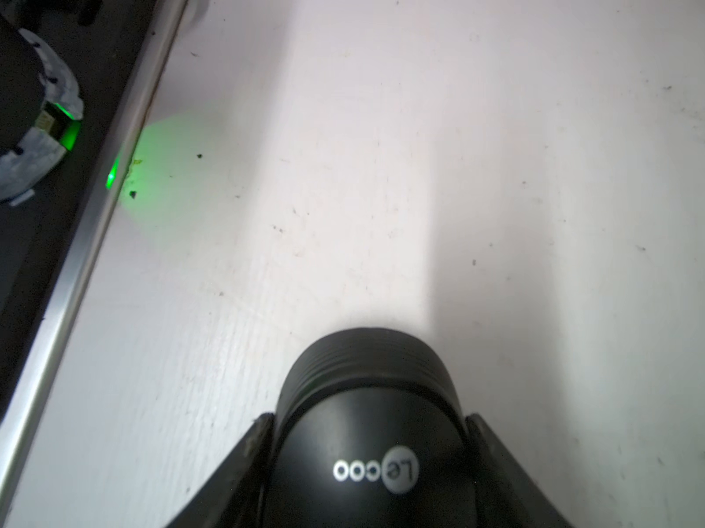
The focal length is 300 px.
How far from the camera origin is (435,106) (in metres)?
0.14

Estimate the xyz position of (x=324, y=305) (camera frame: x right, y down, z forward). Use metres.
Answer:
(-0.010, 0.014, 0.111)

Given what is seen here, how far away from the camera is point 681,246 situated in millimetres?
125

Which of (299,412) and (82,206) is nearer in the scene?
(299,412)

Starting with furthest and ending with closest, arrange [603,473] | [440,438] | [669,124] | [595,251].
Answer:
[669,124]
[595,251]
[603,473]
[440,438]

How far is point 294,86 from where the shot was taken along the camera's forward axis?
0.14 m

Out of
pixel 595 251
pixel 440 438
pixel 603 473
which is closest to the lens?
pixel 440 438

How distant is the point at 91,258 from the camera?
11.2 centimetres

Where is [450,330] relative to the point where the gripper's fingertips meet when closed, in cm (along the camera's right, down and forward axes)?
(3.1, -2.6, 1.6)

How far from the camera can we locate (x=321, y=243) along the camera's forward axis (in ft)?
0.39

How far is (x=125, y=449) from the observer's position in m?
0.10

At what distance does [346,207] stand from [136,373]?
91 millimetres

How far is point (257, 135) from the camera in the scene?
0.421ft

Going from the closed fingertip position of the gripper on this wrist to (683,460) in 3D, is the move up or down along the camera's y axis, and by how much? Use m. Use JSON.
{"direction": "down", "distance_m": 0.018}

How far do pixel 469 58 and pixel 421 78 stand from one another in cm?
3.0

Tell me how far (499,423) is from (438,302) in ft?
0.15

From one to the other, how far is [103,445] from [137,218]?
0.07 m

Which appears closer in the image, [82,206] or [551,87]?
[82,206]

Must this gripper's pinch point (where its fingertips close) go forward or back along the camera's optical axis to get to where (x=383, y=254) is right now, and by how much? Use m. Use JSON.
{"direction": "forward", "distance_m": 0.022}

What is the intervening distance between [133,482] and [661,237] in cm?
22.2

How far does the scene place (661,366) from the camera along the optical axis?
111 millimetres

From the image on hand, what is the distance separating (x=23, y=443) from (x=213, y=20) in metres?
0.17

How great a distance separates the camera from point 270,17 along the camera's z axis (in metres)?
0.14

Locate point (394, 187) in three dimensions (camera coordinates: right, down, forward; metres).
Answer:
(0.018, -0.031, 0.125)

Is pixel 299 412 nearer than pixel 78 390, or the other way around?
pixel 299 412

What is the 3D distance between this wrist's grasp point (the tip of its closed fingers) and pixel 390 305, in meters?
0.04

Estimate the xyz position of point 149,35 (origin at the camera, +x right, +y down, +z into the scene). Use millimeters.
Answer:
(-89, -94, 135)
